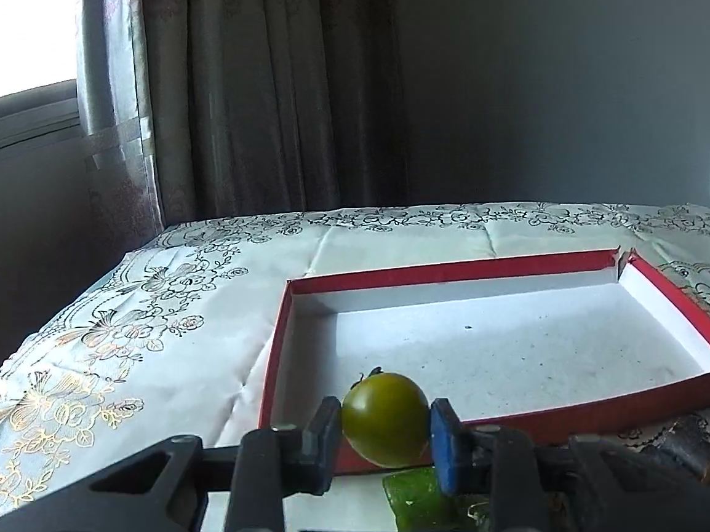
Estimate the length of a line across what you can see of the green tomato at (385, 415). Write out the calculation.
Actual size ~ 3.3 cm
Endpoints: (385, 373), (385, 467)
Size in pixels = 467 - 373 = 94 px
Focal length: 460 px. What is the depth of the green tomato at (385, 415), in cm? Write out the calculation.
Distance from the camera = focal length * actual size / size in pixels = 460 * 3.3 / 94 = 16.1 cm
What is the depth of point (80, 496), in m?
0.062
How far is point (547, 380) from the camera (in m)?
0.295
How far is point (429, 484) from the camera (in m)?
0.191
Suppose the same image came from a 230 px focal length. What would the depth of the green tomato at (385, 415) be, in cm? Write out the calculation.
Distance from the camera = focal length * actual size / size in pixels = 230 * 3.3 / 94 = 8.1 cm
